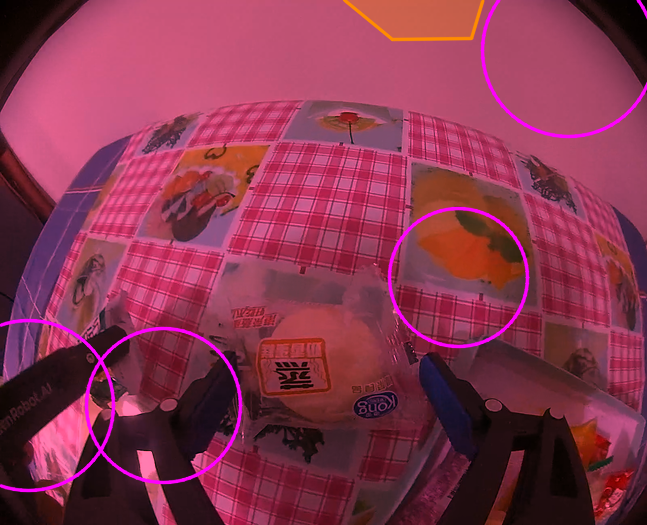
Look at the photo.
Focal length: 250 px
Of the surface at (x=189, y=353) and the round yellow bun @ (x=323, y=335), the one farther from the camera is the surface at (x=189, y=353).
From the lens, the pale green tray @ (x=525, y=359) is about 11 cm away.
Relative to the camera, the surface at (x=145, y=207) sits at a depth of 20 cm.
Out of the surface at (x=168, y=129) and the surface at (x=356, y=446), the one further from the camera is the surface at (x=168, y=129).
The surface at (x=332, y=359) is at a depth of 10 cm.
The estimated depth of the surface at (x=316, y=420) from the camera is 10 cm.
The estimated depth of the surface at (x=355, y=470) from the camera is 11 cm.
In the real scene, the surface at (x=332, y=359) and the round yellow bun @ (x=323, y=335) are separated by 1 cm, point to point.
